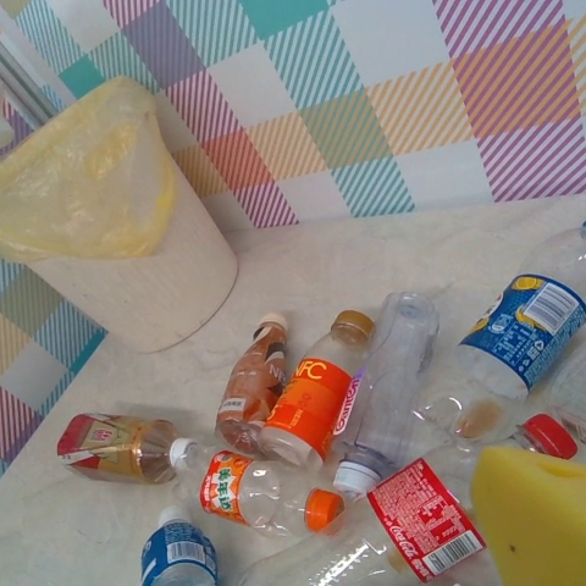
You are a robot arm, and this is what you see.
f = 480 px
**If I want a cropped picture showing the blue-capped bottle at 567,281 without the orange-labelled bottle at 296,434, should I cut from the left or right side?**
left

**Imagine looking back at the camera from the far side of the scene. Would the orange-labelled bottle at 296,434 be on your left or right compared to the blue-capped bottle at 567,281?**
right

